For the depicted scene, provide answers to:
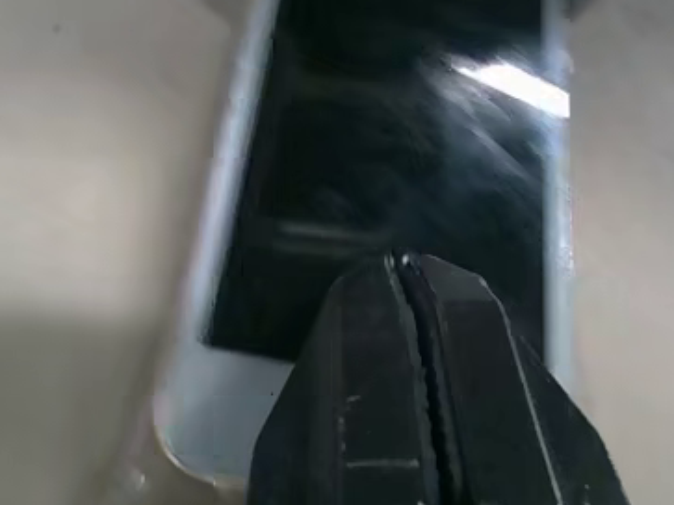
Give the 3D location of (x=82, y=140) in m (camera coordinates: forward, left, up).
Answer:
(0.118, 0.041, 0.018)

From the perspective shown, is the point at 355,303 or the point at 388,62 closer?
the point at 355,303

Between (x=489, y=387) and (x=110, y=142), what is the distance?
79 millimetres

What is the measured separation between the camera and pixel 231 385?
0.308ft

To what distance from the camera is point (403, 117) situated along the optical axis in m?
0.11

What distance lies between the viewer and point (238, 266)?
10.3 centimetres

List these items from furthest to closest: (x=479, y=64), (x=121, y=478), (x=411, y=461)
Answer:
1. (x=479, y=64)
2. (x=121, y=478)
3. (x=411, y=461)

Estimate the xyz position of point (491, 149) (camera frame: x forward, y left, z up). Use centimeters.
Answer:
(11.4, -2.4, 1.6)

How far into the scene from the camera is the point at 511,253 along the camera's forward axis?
0.349 feet

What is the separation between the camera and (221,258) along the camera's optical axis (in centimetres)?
10.3

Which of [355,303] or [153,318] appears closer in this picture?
[355,303]

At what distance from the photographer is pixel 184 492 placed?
9.2cm

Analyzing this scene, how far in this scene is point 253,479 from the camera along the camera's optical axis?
0.06 meters

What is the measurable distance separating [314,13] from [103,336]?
0.06 m

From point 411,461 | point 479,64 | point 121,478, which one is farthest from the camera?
point 479,64

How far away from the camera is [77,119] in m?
0.12

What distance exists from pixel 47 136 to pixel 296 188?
0.04 m

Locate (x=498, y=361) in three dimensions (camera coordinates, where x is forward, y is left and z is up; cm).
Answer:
(6.8, -1.5, -1.0)

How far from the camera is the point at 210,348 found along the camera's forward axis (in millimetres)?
96

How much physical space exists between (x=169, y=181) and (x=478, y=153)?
0.05 meters

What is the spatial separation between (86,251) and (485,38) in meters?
0.07

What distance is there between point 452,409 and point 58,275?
68 millimetres
